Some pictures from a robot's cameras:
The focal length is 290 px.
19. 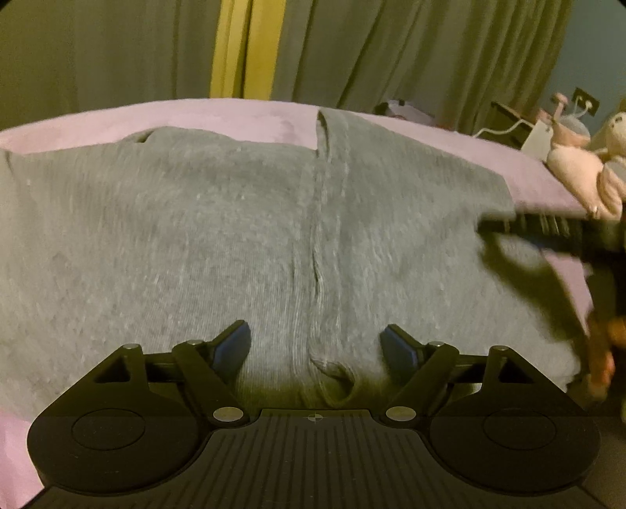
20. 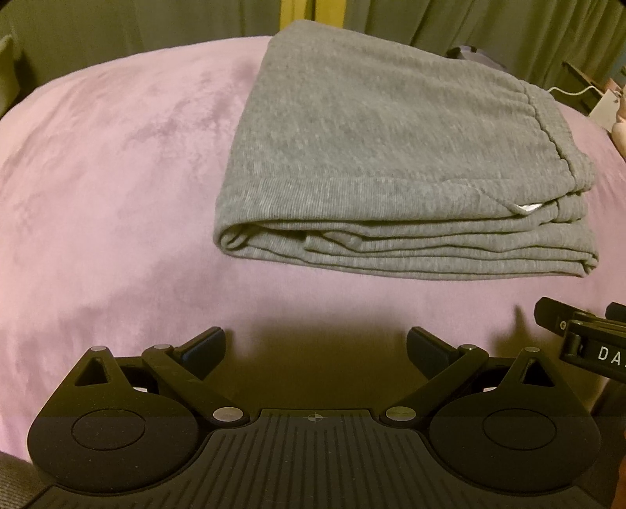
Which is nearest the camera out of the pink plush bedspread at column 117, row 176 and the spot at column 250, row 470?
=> the spot at column 250, row 470
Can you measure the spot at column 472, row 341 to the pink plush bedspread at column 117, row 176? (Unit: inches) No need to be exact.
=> around 12 inches
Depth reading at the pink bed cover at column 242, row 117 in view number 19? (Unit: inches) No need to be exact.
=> around 13 inches
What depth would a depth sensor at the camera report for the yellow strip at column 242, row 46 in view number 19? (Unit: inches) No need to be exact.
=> around 31 inches
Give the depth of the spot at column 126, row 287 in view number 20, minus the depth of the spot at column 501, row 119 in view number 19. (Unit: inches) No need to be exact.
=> -34 inches
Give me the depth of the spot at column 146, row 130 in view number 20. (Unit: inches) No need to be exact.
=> around 9 inches
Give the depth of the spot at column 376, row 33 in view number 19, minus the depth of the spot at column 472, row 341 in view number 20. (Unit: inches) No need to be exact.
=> 26 inches
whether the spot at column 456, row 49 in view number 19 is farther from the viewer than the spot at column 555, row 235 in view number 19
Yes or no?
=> yes
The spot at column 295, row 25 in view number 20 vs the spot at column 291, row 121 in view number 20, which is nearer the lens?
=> the spot at column 291, row 121 in view number 20
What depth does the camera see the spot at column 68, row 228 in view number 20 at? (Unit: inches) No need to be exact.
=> around 7 inches
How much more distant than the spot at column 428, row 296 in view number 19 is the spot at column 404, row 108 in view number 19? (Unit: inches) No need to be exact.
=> around 35 inches
